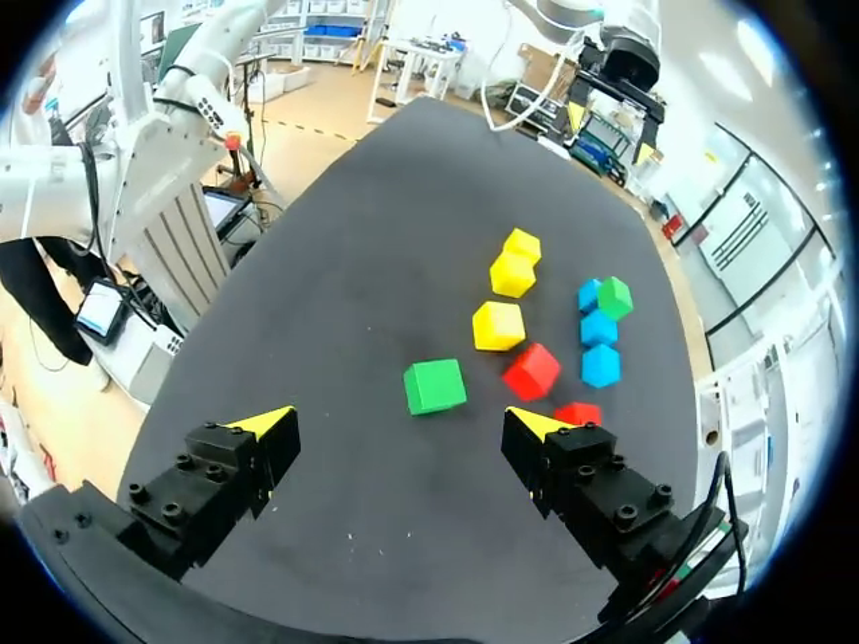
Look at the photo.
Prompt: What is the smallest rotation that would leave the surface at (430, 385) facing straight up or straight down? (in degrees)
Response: ~1°

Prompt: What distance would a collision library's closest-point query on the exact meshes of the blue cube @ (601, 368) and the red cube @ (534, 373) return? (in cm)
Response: ~6 cm

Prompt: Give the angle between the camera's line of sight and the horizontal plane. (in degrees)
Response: ~57°

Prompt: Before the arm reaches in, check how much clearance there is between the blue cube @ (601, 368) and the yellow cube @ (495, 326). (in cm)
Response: ~9 cm

